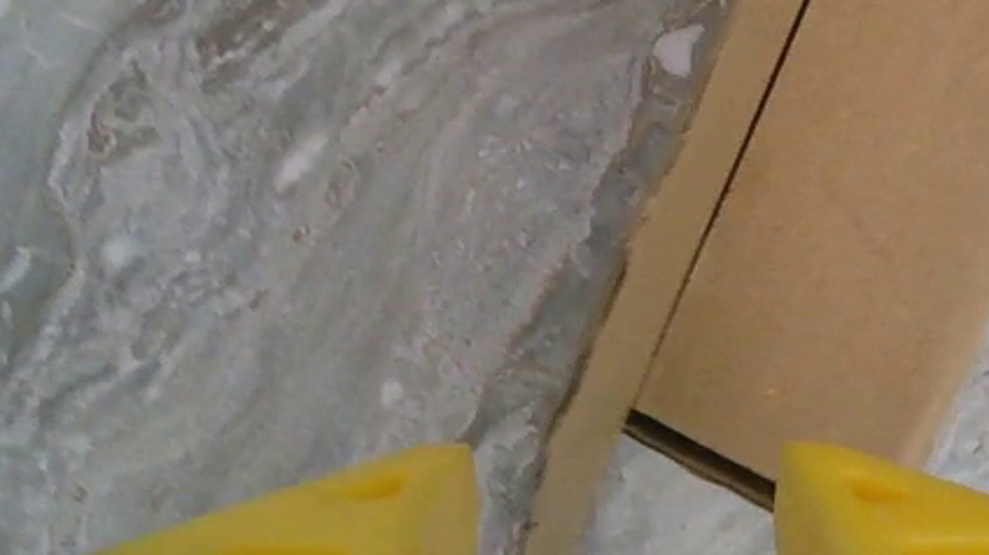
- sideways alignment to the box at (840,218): right by 39 mm
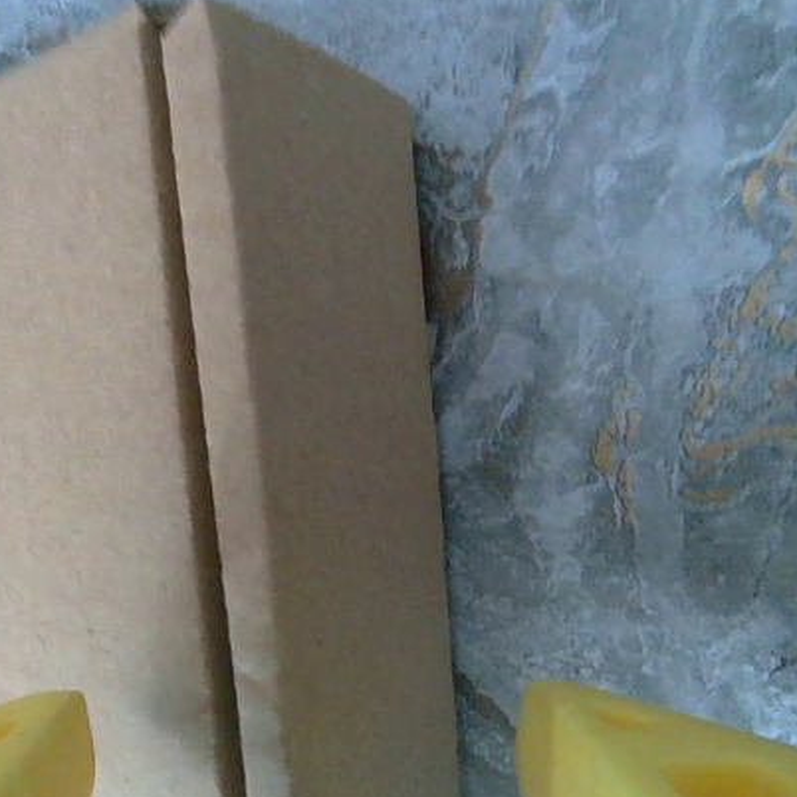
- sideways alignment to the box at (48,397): left by 34 mm
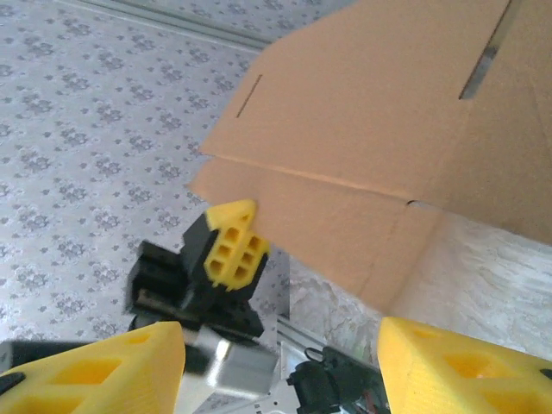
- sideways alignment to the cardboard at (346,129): right by 42 mm
